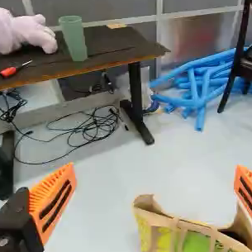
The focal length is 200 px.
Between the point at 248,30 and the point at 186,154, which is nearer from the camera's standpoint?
the point at 186,154

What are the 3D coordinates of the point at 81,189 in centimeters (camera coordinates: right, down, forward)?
(-24.9, 36.5, 117.4)

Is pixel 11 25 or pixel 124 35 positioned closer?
pixel 11 25

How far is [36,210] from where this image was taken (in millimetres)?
131

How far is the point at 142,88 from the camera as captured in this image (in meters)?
1.49

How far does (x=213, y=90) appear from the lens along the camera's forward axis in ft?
5.55

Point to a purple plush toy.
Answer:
[16,31]

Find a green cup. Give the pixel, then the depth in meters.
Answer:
[73, 38], 0.875 meters

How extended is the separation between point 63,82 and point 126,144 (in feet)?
2.15

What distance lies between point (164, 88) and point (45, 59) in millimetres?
1175

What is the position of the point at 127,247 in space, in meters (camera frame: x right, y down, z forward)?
(0.010, 0.559, 0.907)

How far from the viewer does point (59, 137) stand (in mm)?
1540

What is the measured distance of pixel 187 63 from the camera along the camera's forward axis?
5.880ft

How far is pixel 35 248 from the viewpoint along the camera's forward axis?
127mm

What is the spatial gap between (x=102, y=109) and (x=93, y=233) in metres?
1.02

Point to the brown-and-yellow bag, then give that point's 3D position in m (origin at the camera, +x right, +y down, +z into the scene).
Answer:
(197, 248), at (0.275, 0.471, 0.718)

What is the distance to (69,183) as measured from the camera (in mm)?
173

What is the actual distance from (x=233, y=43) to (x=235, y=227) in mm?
1831

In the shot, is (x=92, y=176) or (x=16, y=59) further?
(x=92, y=176)

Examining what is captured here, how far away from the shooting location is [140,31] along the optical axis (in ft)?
4.63
